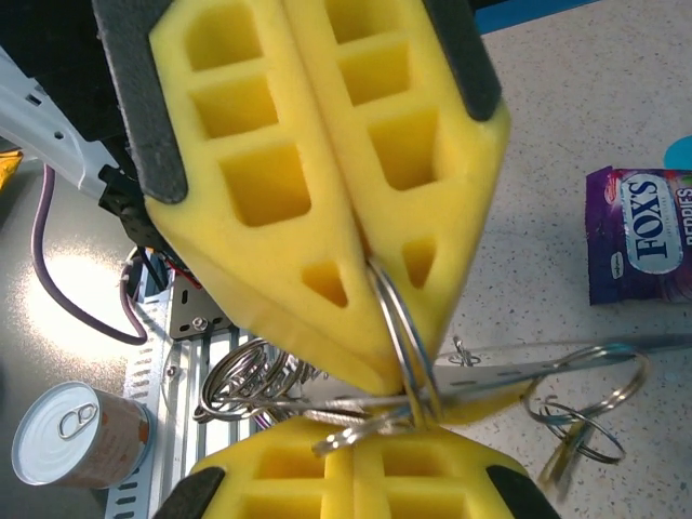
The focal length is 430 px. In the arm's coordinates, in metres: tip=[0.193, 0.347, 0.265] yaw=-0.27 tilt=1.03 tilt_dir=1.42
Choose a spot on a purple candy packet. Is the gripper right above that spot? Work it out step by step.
Purple candy packet: pixel (638, 208)
Going straight down, the gripper lands at: (353, 421)
Offset right in the image ≈ 0.200 m
Offset up in the image ≈ 0.203 m
Image right, in the arm's axes = (cos(yaw), sin(yaw)) = (cos(-0.27), sin(-0.27)) = (0.964, -0.267)
Image up, in the arm's axes = (-sin(yaw), cos(yaw)) = (0.267, 0.964)
Move = offset right * image right + offset up * image up = 0.200 * (0.964, -0.267) + 0.203 * (0.267, 0.964) = (0.247, 0.142) m
Goal = tip + move = (0.193, 0.347) + (0.247, 0.142) = (0.440, 0.489) m
Length of the move = sqrt(0.247^2 + 0.142^2) = 0.285 m
Lined up (within 0.02 m)? 0.285 >= 0.02, so no
